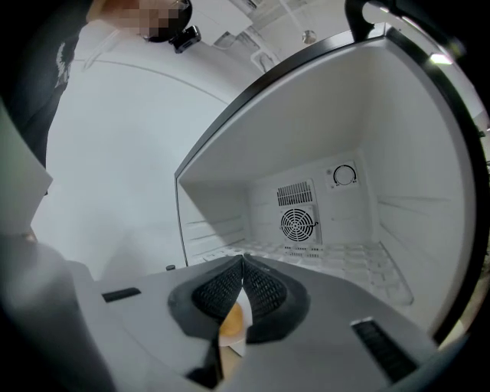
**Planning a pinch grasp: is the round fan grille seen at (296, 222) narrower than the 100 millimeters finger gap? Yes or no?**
yes

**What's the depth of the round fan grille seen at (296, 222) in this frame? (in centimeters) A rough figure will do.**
25

